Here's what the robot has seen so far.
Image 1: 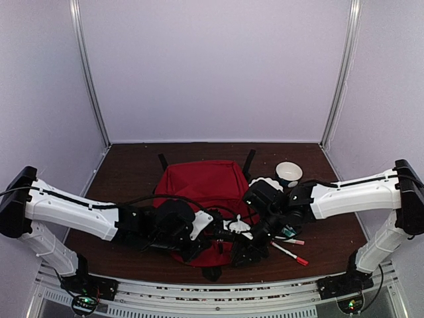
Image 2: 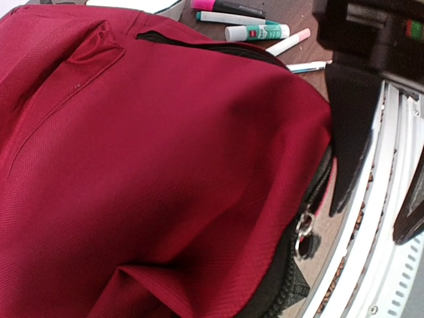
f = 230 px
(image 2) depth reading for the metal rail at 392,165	21.0 centimeters
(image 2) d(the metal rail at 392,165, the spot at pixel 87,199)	29.7 centimeters
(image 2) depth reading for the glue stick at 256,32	24.2 centimeters
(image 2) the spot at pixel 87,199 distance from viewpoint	9.2 centimeters
